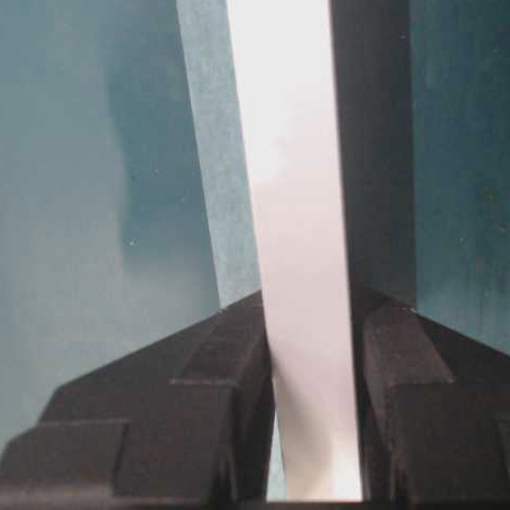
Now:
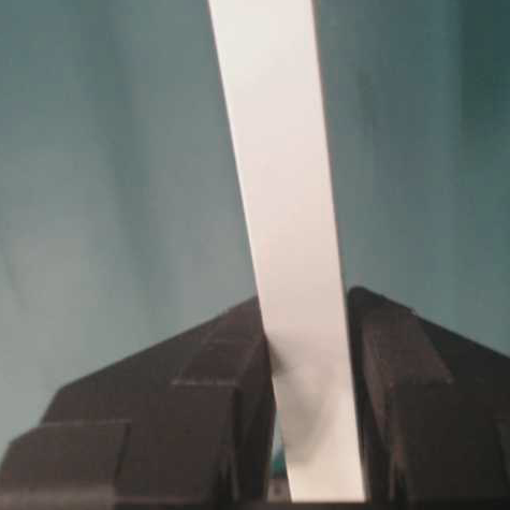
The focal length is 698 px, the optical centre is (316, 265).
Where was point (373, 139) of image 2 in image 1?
[494, 307]
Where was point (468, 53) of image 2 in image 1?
out of view
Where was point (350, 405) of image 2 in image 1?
moved
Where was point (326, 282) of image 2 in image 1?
moved
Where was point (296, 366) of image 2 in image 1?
moved
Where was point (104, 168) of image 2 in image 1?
out of view
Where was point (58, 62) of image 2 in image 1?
out of view
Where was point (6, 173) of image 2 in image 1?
out of view
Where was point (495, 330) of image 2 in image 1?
out of view
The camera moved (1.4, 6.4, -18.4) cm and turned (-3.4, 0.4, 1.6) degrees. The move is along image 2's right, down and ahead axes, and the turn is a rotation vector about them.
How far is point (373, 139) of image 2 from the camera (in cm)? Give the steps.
In image 1: (494, 307)
Lens distortion: small
Without the rotation = (494, 307) rotated by (3.4, -0.4, -1.6) degrees = (489, 261)
Shift in y = 261 - 139 = 122 px
Pixels from centre = 261 - 265 = -4 px
Depth = (focal length * move down - pixels from centre * move ahead) / shift = (698 * 6.4 - (-4) * (-18.4)) / 122 = (4467.2 - 73.6) / 122 = 4393.6 / 122 = 36.0 cm
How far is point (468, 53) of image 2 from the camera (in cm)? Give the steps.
In image 1: out of view, so can't triangulate
Depth ≈ 33.6 cm
